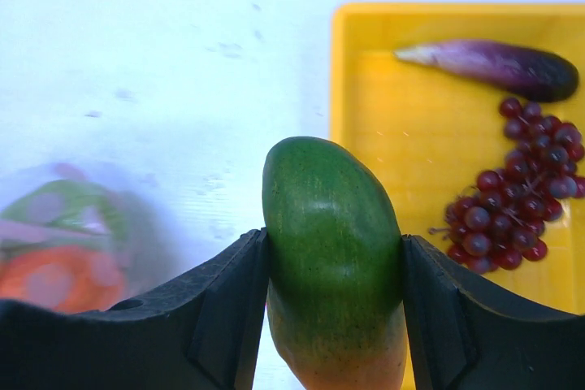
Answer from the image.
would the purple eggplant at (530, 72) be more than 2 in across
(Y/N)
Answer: N
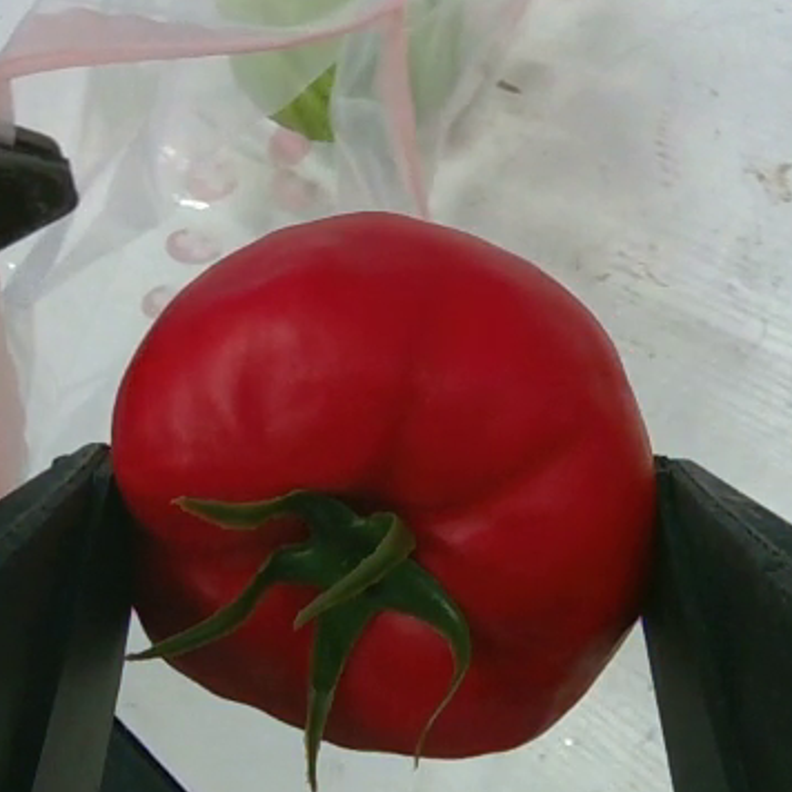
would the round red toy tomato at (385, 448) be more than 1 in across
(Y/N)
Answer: Y
